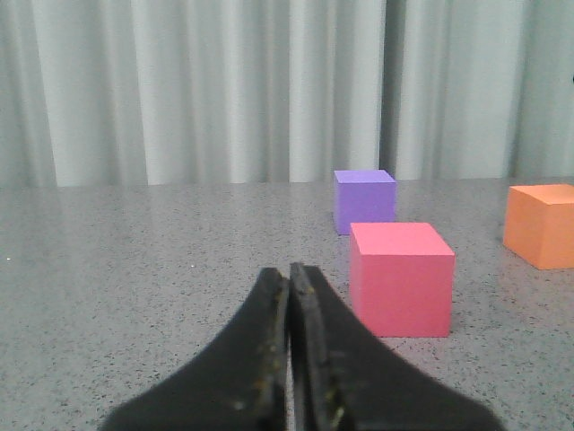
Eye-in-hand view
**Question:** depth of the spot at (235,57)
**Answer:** The distance between the lens and the spot at (235,57) is 66.8 cm.

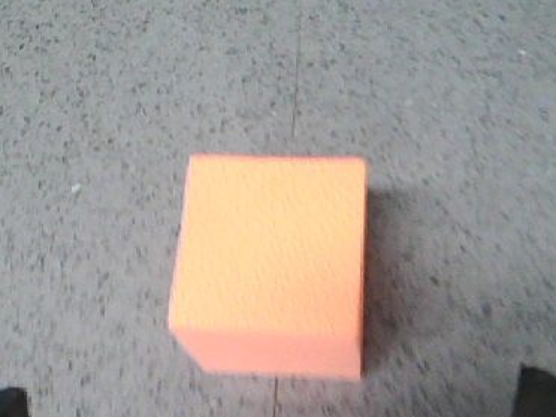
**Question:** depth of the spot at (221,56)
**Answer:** The distance between the lens and the spot at (221,56) is 34.7 cm.

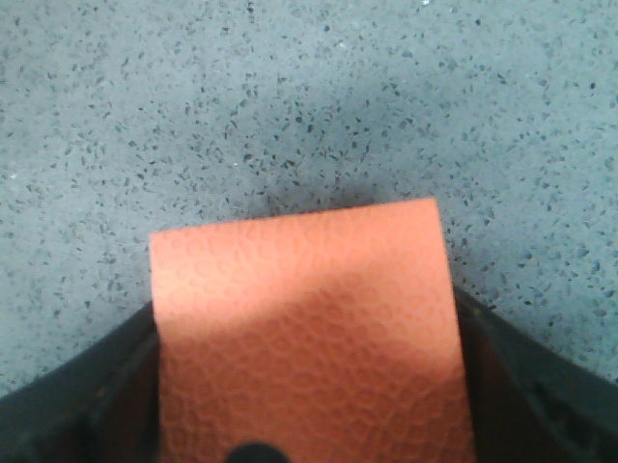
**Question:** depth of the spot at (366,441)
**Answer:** The distance between the lens and the spot at (366,441) is 8.9 cm.

